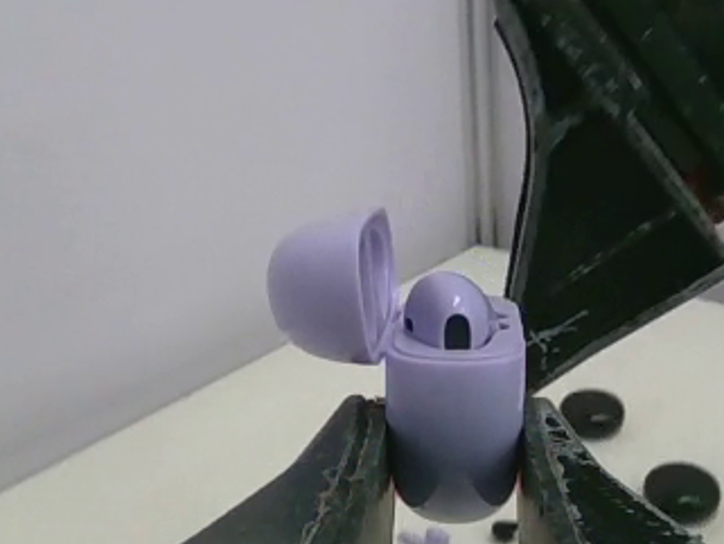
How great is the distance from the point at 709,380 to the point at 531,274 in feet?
1.619

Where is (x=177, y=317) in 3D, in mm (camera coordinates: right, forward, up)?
(-152, 759, -38)

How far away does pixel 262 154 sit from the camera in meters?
0.789

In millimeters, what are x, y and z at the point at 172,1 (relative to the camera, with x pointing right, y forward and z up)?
(-142, 698, 205)

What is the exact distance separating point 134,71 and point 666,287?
1.725 feet

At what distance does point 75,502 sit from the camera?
2.069 ft

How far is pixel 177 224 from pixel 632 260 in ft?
1.762

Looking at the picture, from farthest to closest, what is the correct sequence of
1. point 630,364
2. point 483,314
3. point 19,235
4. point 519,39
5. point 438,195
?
point 438,195 > point 630,364 > point 19,235 > point 519,39 > point 483,314

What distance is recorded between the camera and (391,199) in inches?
36.32

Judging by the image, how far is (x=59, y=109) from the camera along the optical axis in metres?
0.652

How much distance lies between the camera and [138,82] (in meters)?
0.691

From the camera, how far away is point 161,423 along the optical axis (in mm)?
719

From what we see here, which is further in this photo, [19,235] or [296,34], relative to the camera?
[296,34]

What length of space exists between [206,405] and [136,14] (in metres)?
0.307

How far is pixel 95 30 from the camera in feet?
2.161

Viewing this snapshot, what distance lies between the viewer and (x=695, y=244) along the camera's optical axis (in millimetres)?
247

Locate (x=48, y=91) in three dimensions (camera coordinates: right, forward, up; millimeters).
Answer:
(-216, 644, 125)

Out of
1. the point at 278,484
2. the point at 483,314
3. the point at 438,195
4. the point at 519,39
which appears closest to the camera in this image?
the point at 278,484

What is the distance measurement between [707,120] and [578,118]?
0.037m

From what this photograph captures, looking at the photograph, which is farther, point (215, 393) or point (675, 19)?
point (215, 393)

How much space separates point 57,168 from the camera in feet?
2.165

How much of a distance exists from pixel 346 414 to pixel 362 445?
0.016 meters

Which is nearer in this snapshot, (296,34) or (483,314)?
(483,314)
